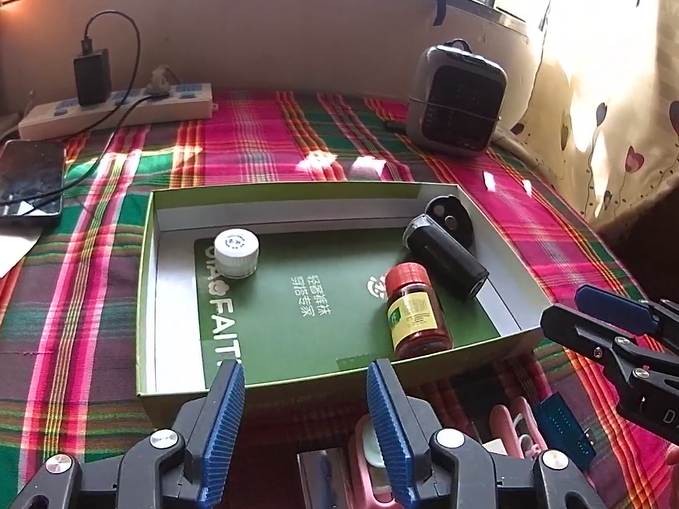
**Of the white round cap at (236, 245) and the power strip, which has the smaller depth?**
the white round cap

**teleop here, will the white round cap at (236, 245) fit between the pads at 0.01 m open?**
no

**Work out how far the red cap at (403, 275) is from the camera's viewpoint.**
around 0.206 m

